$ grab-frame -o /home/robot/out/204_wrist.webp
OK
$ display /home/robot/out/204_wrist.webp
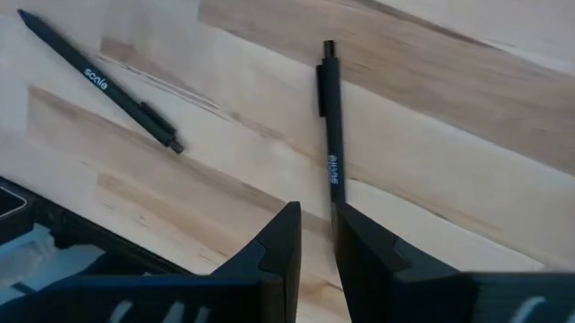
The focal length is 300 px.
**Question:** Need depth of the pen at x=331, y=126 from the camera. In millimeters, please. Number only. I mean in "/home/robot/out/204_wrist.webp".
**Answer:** 179

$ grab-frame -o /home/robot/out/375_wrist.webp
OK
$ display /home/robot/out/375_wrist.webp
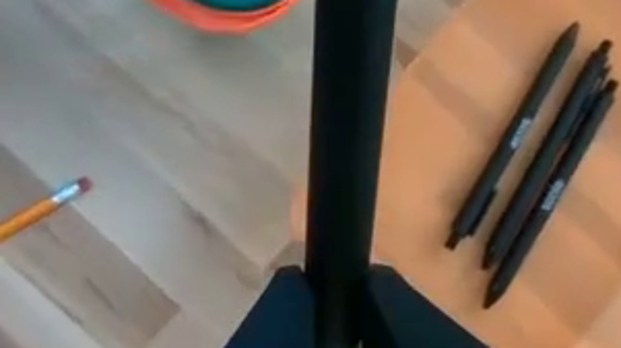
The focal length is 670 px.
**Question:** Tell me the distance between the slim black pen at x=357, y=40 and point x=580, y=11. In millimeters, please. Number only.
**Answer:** 341

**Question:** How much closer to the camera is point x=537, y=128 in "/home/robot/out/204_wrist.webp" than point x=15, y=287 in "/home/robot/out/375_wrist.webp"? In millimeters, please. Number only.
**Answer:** 177

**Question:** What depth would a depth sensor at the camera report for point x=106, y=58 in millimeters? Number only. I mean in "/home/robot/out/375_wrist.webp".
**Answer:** 357

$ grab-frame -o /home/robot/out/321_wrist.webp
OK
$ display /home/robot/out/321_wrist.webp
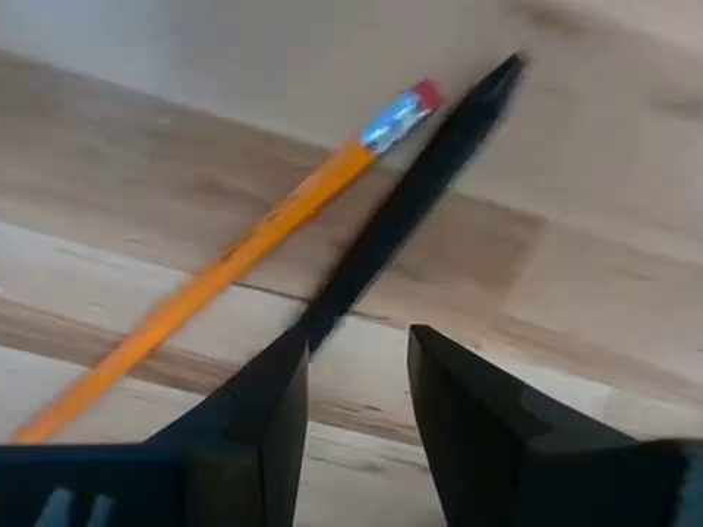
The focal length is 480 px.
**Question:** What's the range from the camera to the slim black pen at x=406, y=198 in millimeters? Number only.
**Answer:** 117

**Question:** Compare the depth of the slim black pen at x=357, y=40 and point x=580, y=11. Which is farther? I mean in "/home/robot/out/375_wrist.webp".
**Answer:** point x=580, y=11

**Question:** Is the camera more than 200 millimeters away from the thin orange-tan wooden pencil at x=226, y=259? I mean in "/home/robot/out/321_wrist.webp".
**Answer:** No.

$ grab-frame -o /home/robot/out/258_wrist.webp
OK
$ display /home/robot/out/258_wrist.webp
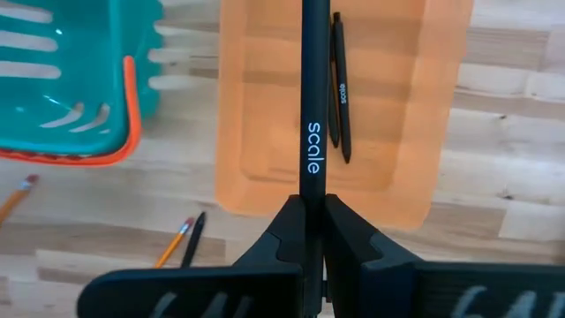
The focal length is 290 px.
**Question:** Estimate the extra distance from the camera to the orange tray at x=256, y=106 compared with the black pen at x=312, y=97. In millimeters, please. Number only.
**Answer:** 201

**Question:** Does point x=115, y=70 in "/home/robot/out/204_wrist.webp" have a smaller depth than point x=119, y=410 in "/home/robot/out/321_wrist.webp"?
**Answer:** No.

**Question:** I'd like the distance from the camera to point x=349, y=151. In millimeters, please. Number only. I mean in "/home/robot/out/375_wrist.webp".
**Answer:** 97

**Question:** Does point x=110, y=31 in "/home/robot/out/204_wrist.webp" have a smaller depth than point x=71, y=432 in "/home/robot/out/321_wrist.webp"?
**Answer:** No.

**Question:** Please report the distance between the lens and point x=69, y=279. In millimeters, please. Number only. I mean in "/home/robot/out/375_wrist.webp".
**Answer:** 345

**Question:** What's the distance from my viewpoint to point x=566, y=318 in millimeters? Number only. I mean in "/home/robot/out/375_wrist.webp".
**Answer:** 379

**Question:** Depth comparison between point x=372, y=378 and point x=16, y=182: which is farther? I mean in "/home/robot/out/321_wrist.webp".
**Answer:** point x=372, y=378

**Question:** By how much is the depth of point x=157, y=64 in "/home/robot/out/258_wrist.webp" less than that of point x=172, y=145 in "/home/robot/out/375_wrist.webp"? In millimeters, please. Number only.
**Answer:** 73

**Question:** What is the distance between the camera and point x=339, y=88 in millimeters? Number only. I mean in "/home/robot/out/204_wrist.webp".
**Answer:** 174

